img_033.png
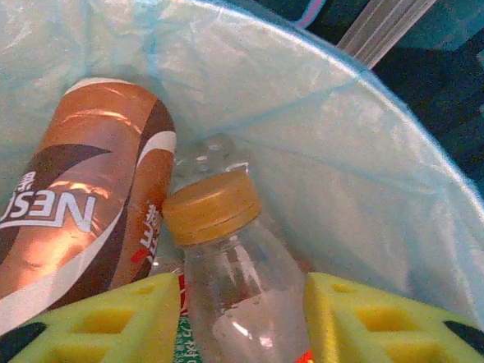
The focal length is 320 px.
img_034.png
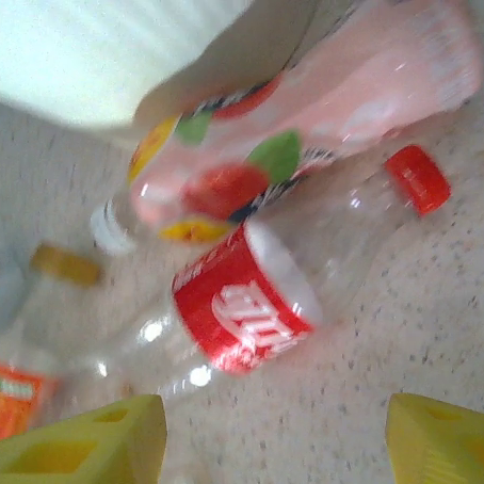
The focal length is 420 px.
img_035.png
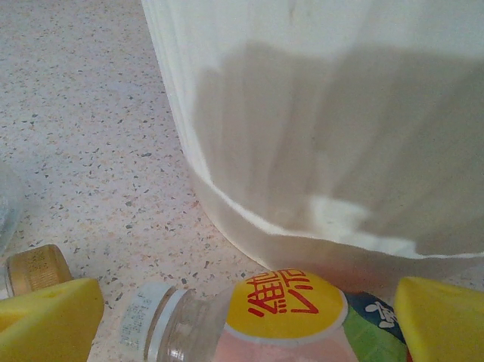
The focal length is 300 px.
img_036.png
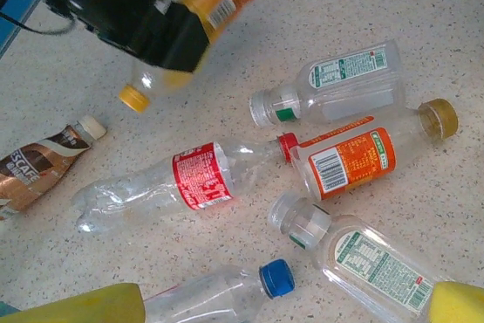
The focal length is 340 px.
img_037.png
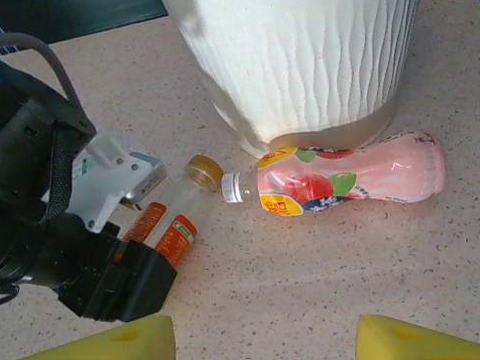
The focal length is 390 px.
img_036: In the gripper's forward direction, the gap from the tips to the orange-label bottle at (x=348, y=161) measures 8.2 inches.
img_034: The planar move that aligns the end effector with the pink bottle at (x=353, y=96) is 1.3 inches to the right and 2.2 inches up.
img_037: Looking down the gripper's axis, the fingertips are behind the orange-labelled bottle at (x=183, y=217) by 10.5 inches.
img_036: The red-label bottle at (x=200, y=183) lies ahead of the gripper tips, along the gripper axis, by 9.0 inches.
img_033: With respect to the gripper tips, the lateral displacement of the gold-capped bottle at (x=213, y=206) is 0.4 inches to the left.
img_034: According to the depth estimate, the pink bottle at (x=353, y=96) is 6.8 inches from the camera.
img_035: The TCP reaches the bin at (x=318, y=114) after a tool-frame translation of 0.7 inches to the right, 2.2 inches up and 0.1 inches forward.
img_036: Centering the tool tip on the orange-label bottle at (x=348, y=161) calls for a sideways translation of 2.3 inches to the right.
